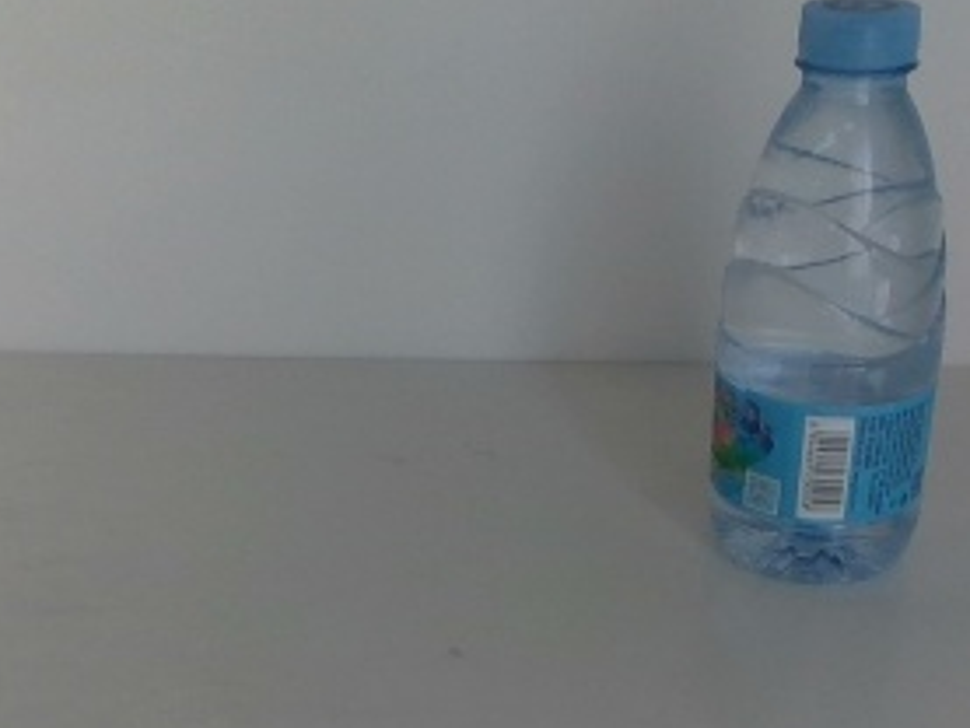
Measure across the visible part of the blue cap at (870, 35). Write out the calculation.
Actual size ≈ 3.1 cm
Edges: (800, 35), (919, 35)
Size in pixels = 919 - 800 = 119 px
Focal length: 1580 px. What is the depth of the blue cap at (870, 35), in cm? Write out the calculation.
Distance from the camera = focal length · actual size / size in pixels = 1580 · 3.1 / 119 = 41.2 cm
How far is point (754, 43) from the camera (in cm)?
58.6
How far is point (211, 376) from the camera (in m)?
0.631
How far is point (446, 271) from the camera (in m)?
0.632
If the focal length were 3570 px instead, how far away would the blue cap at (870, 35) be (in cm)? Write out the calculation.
Distance from the camera = focal length · actual size / size in pixels = 3570 · 3.1 / 119 = 93.0 cm
